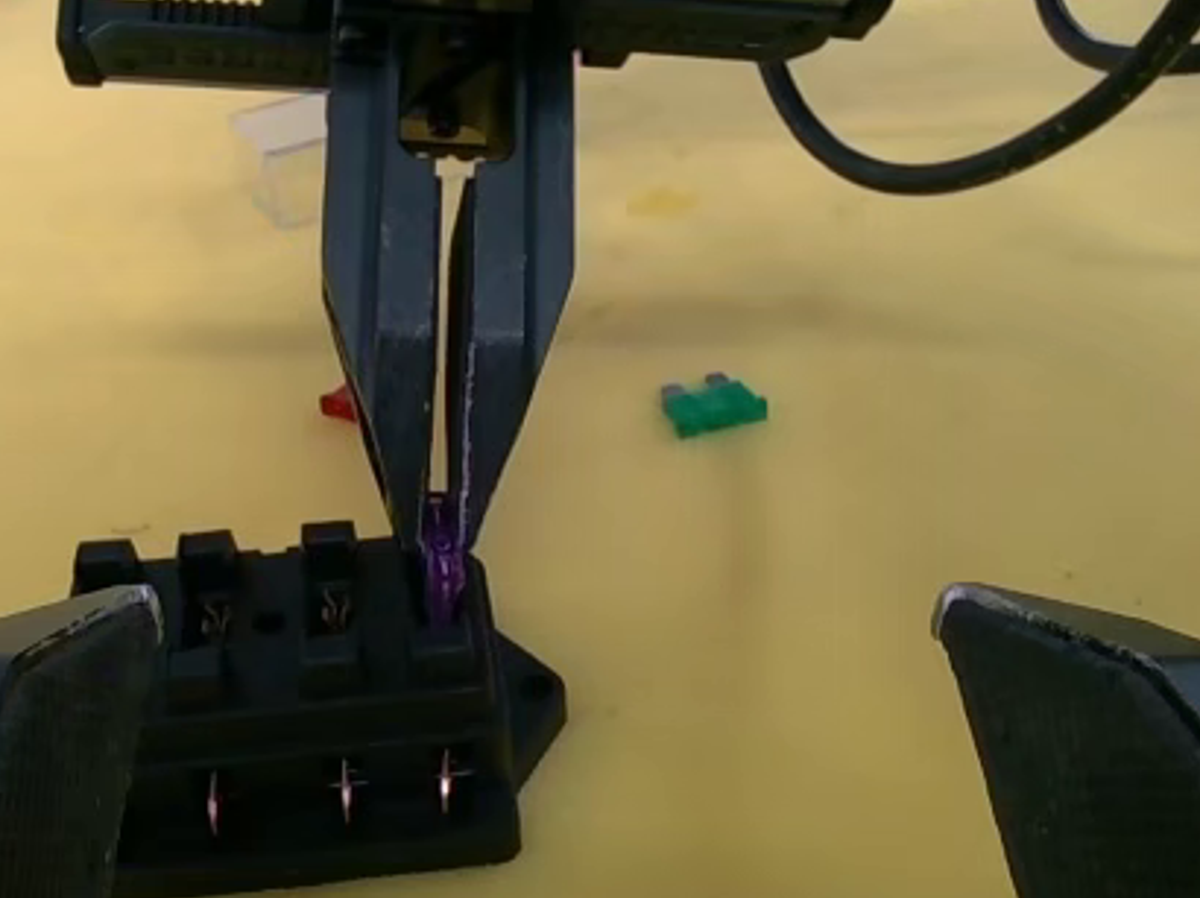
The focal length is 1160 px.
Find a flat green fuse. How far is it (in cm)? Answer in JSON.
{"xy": [712, 405], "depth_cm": 22.5}
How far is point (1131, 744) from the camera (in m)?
0.075
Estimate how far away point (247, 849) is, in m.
0.157
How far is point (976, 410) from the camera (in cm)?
22.0
